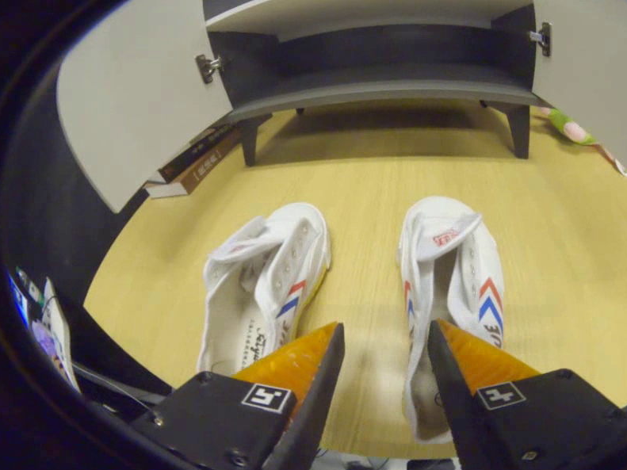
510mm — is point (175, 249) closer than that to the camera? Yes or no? yes
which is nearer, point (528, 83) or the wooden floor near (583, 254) wooden floor near (583, 254)
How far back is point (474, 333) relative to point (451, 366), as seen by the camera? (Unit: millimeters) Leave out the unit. 41
